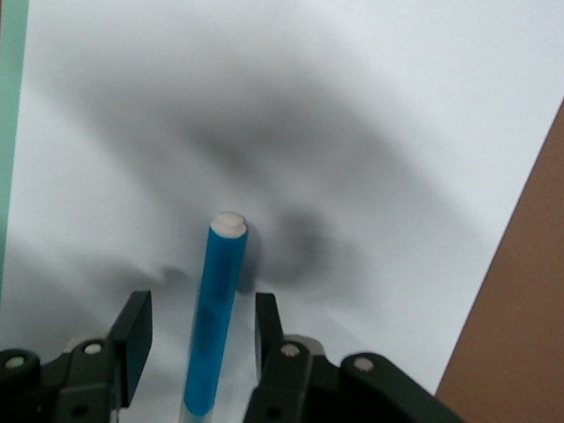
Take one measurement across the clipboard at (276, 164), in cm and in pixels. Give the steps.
Actual span ≈ 21.7 cm
Edge pixels: (14, 164), (532, 164)
Span in pixels = 532 - 14 = 518 px
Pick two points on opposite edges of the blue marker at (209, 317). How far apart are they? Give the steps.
Actual span ≈ 1.6 cm
Edge pixels: (194, 315), (229, 321)
Span in pixels = √((229 - 194)² + (321 - 315)²) = 36 px
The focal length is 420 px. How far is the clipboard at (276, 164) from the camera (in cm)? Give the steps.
Depth = focal length × actual span / span in pixels = 420 × 21.7 / 518 = 17.6 cm
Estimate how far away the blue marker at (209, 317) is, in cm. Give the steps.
Depth = focal length × actual span / span in pixels = 420 × 1.6 / 36 = 18.7 cm
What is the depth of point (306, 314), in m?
0.190
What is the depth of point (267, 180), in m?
0.175
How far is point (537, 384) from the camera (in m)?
0.191
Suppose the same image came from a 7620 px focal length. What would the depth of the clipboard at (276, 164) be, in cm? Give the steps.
Depth = focal length × actual span / span in pixels = 7620 × 21.7 / 518 = 319.2 cm
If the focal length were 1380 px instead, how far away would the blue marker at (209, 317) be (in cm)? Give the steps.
Depth = focal length × actual span / span in pixels = 1380 × 1.6 / 36 = 61.3 cm
